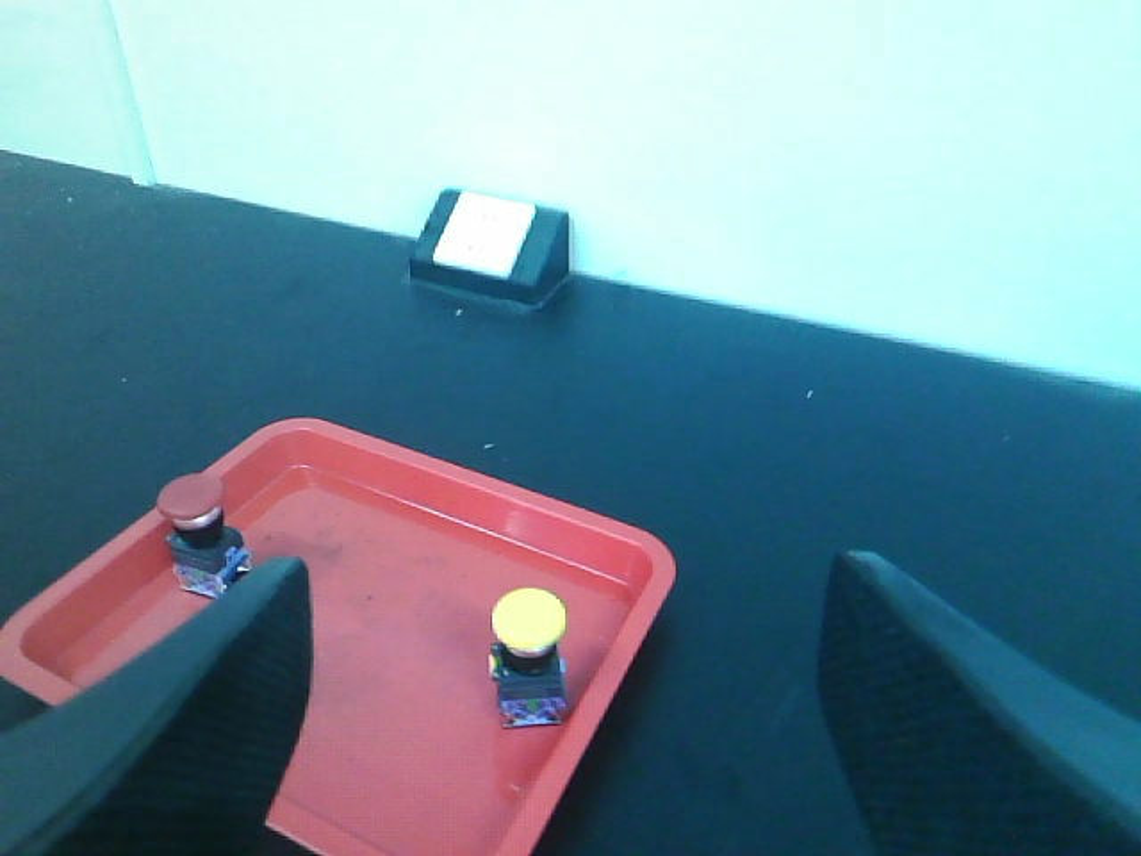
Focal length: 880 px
Prompt: Camera distance of the yellow-capped button at pixel (528,616)? Tell me briefly.
Response: 45.6 centimeters or so.

Prompt: The yellow-capped button at pixel (528,616) width? Tell me briefly.
Response: Looks like 3.8 centimeters.

